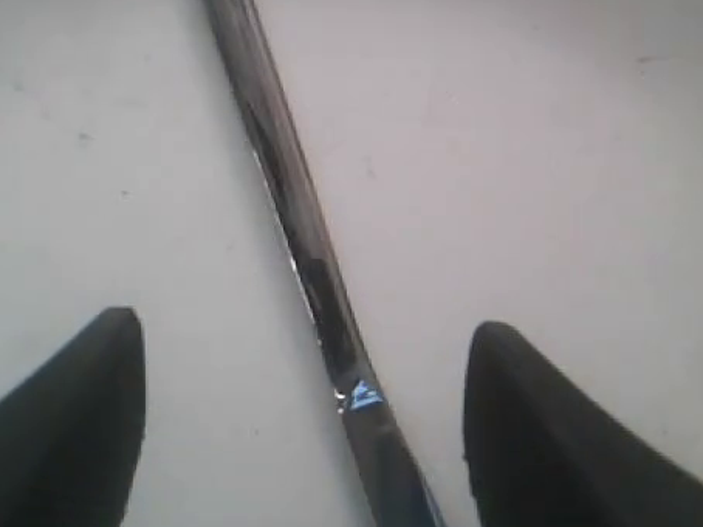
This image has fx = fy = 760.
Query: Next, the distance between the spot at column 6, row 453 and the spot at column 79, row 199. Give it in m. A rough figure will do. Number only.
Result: 0.10
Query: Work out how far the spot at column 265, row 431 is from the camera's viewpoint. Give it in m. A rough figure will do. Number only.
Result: 0.18
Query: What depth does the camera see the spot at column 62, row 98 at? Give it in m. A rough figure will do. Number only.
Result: 0.17
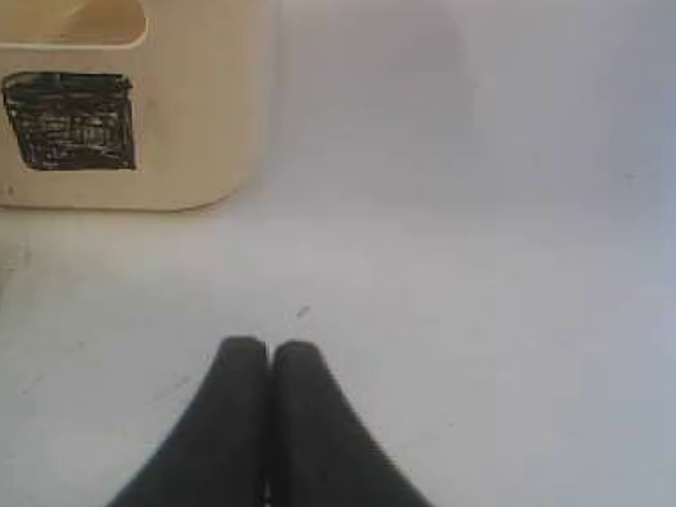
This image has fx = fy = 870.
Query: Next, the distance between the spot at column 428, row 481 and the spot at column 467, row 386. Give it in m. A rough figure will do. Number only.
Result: 0.05
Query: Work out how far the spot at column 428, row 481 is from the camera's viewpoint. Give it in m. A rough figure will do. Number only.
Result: 0.31
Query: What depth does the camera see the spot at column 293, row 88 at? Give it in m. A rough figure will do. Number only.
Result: 0.50
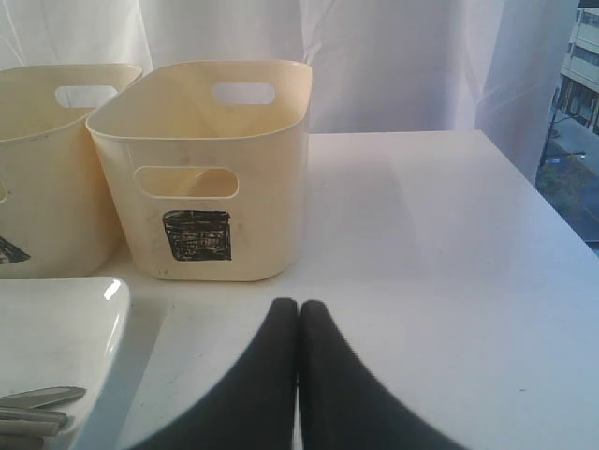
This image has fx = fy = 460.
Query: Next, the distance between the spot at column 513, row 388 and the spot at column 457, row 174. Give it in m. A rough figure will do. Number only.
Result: 0.33
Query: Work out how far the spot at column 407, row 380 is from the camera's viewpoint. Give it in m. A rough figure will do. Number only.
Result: 0.33
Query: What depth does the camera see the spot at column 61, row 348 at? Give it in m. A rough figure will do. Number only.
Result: 0.35
